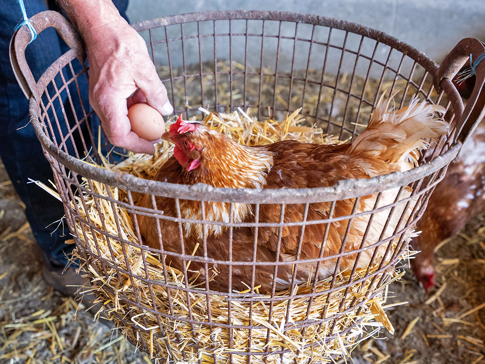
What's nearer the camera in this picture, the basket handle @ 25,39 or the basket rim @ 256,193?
basket rim
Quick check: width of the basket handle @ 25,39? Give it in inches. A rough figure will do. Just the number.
4
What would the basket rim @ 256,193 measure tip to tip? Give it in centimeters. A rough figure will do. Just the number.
43
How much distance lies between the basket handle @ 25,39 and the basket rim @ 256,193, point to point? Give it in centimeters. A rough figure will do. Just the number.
39
